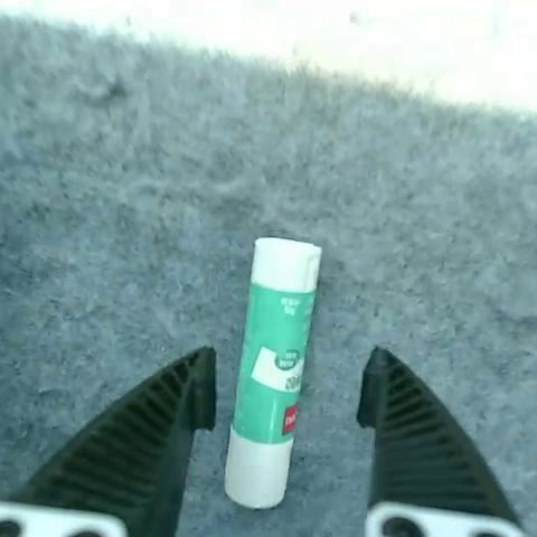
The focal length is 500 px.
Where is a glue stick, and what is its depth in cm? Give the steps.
Location: (284, 267)
Edge pixels: (240, 369), (301, 378)
Size in the image = √((301 - 240)² + (378 - 369)²) = 62 px
Actual size ≈ 2.0 cm
Distance from the camera = focal length × actual size / size in the image = 500 × 2.0 / 62 = 16.1 cm
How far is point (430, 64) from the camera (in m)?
0.159
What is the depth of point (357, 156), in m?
0.164
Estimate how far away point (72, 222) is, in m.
0.170
